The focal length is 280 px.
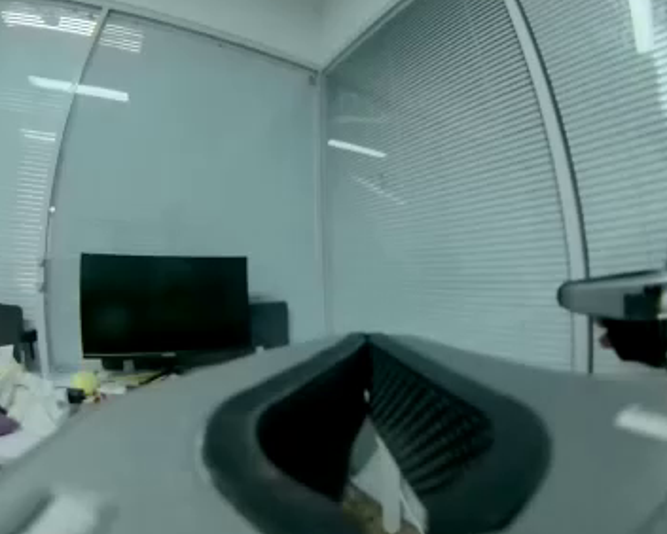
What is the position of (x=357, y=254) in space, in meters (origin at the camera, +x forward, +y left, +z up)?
(1.286, -0.106, 0.053)

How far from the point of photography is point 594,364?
1.870 feet

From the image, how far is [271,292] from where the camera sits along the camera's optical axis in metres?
1.367

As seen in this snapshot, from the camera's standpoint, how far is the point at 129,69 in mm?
903

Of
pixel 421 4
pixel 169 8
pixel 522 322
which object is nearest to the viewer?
pixel 522 322

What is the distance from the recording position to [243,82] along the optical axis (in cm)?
120.1

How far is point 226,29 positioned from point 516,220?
1576 mm

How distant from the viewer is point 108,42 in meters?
0.824

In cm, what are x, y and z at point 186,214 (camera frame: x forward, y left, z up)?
(112.7, 62.1, 19.8)

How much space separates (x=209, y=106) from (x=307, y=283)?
98.2 centimetres

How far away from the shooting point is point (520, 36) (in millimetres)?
553

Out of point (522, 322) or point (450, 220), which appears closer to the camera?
point (522, 322)

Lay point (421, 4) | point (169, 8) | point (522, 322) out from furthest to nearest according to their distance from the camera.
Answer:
point (169, 8), point (421, 4), point (522, 322)

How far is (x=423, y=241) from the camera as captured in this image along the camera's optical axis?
3.221 ft

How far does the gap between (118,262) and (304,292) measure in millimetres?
840

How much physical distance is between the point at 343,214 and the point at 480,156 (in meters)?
0.713

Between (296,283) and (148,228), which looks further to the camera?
(296,283)

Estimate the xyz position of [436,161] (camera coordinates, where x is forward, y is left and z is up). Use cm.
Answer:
(89.4, -35.7, 35.2)

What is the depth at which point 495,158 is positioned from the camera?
28.56 inches

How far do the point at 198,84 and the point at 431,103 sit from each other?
1.053 metres

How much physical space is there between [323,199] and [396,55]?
0.796m

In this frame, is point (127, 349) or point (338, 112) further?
point (338, 112)

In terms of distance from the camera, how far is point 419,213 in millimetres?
980
